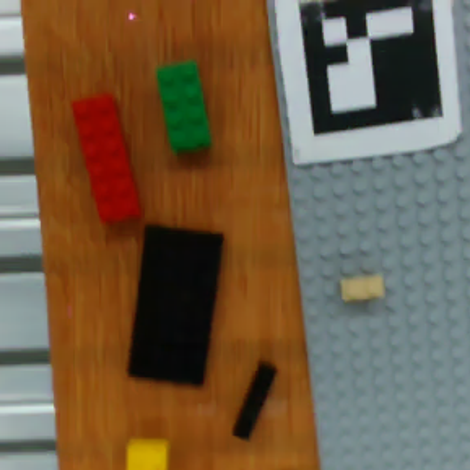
[request] If I put my fingers on the right side of the black block at column 181, row 251, from the camera's view, are they between the black block at column 181, row 251 and the red block at column 101, row 135?
[reply] no
[request] If the items were listed from top to bottom as they appear in the image, would the black block at column 181, row 251 come after the green Lego block at column 176, row 75?
[reply] yes
[request] If this shot were displayed mirrored, like a selfie preview, is the black block at column 181, row 251 on the right or left of the red block at column 101, row 135?
[reply] left
[request] If the picture were mirrored top-to-bottom, would the black block at column 181, row 251 then sit nearer the bottom edge than the green Lego block at column 176, row 75?
[reply] no
